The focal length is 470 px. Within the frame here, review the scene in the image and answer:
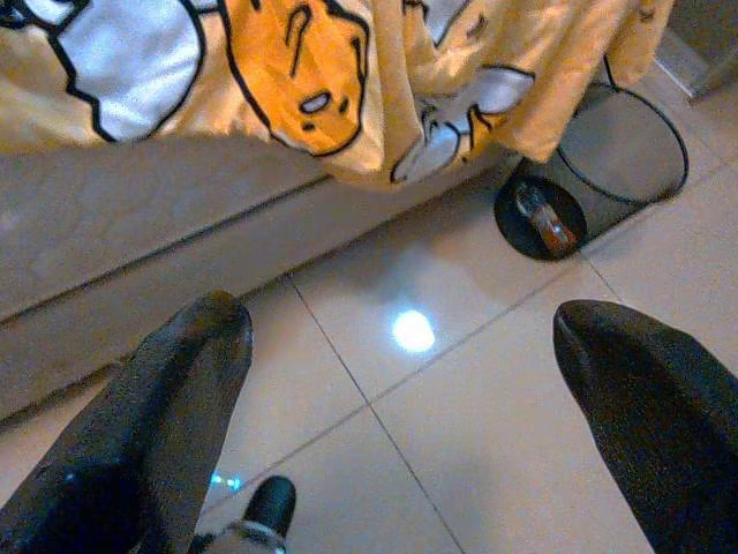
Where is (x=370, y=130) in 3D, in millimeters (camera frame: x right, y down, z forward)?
(1, -102, 336)

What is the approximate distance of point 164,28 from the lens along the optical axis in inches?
11.67

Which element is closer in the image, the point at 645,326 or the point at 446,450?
the point at 645,326

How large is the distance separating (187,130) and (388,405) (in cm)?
52.9

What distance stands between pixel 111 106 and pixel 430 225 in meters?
0.648

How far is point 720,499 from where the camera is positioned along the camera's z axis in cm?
6.0

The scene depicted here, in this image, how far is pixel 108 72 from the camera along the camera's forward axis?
0.293 m

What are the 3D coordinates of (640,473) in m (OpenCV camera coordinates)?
(0.044, 0.033, 0.076)

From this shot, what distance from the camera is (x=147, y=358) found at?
7.1 cm

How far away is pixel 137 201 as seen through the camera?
409mm

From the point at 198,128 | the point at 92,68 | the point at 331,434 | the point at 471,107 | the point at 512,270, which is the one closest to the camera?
the point at 92,68

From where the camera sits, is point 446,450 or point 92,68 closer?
point 92,68

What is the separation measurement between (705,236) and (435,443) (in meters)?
0.757

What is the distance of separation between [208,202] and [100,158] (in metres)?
0.126

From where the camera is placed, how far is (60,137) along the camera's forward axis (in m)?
0.298

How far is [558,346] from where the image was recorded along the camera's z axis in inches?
4.12

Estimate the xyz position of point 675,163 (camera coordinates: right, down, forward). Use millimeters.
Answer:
(487, -174, 740)

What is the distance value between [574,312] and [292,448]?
2.156 ft

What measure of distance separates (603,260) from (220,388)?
0.972 meters

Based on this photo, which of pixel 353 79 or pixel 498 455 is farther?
pixel 498 455

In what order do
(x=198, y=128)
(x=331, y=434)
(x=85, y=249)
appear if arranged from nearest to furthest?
(x=198, y=128) → (x=85, y=249) → (x=331, y=434)

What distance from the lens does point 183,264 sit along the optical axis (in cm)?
54.0

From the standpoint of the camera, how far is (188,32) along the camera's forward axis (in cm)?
30.6
